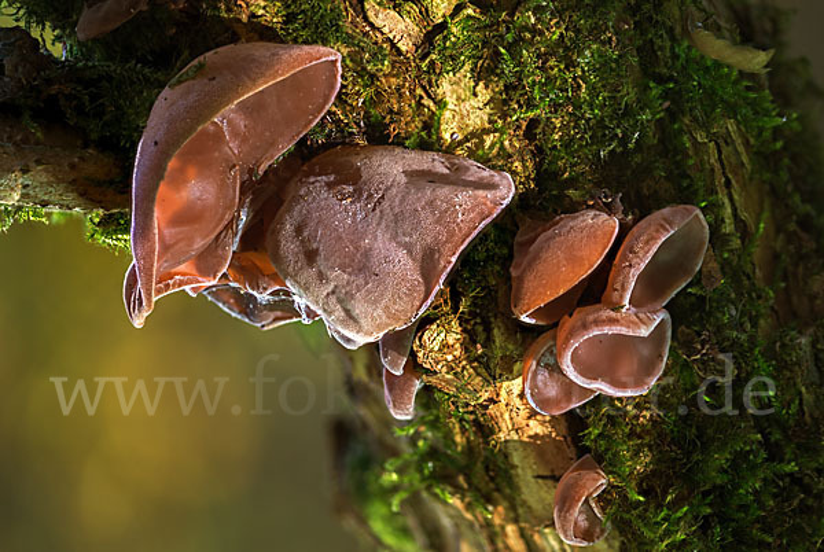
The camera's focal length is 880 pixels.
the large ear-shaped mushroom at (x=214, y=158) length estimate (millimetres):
59
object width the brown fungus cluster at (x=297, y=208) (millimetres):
66
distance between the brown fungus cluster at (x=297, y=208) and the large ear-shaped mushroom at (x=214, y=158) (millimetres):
19
